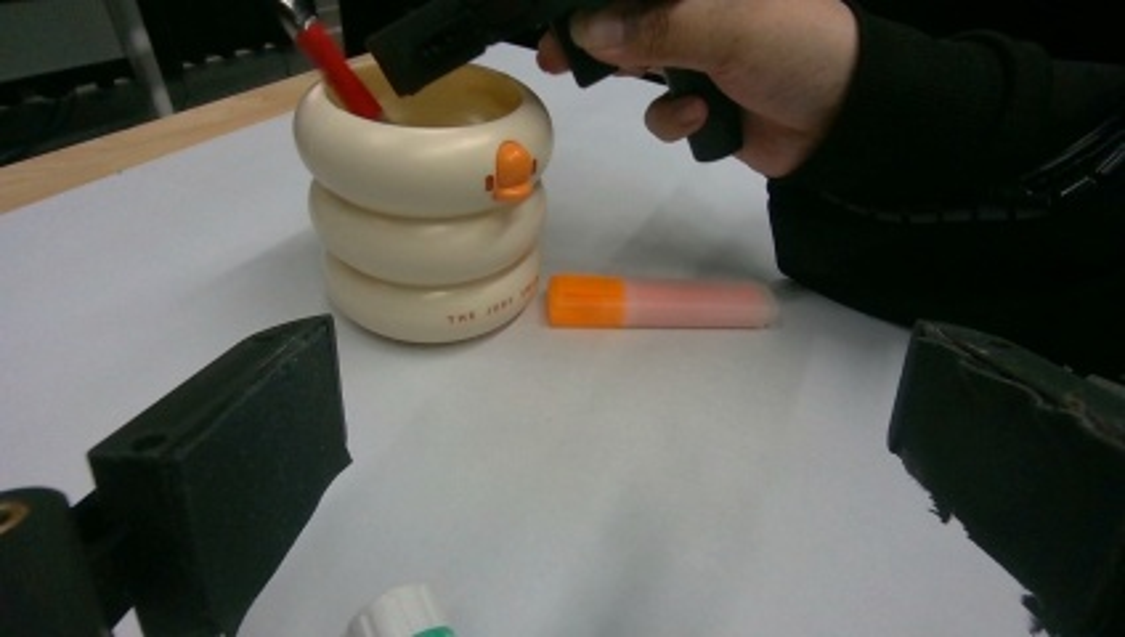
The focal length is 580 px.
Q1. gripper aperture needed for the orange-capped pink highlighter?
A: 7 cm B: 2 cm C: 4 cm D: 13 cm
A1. B

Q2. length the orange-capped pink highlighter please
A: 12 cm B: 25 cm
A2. A

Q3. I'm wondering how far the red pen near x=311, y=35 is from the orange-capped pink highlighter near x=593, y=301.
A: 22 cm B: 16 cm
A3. B

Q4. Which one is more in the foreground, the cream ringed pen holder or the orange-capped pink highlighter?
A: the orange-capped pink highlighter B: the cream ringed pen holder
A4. B

